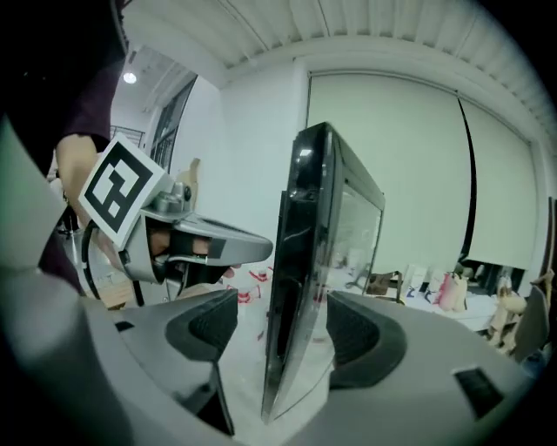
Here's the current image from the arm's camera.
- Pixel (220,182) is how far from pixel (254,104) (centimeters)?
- 98.9 cm
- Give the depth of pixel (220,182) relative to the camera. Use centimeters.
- 142.4 cm
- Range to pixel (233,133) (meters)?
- 1.320 m
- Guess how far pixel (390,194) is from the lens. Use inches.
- 36.5 in
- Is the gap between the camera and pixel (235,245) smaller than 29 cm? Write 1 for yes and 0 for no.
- 1
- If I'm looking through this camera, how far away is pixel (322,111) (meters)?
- 1.065 m
